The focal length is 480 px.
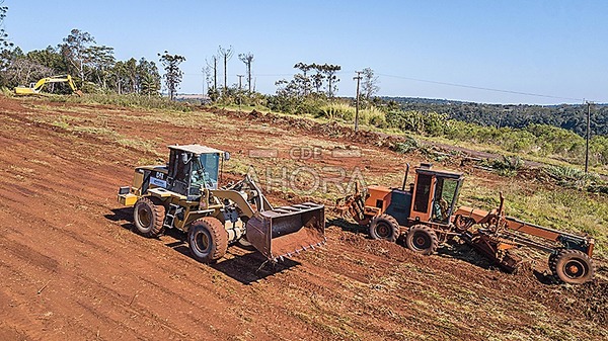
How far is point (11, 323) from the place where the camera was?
655cm

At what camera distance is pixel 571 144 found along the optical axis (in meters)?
38.8

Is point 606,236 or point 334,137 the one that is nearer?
point 606,236

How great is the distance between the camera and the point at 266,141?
28.5m

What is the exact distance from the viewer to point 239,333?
6812 mm

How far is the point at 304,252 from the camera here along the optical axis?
10.3m

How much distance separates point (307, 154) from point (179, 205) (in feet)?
51.5

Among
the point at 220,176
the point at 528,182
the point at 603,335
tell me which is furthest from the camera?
the point at 528,182

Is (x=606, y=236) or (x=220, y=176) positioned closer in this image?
(x=220, y=176)

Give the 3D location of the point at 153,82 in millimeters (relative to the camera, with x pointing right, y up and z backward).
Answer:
(-24459, 14330, -77625)

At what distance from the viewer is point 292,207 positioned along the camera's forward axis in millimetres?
9242

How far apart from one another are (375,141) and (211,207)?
2333 centimetres

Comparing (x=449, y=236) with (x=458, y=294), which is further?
(x=449, y=236)

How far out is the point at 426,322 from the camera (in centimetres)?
762

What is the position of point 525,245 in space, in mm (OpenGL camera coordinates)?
(4749, -1608, -10242)

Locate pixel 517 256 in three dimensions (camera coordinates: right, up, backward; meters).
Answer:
(4.56, -1.84, -10.22)

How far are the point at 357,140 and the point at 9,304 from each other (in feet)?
87.6

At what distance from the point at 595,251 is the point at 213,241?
9.93 metres

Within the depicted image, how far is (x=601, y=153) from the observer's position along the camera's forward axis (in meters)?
34.8

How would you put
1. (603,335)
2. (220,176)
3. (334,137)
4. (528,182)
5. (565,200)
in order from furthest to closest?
(334,137) → (528,182) → (565,200) → (220,176) → (603,335)

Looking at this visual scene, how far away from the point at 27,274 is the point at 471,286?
8.00 metres

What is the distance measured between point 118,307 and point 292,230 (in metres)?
3.40

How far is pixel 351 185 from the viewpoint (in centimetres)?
1853
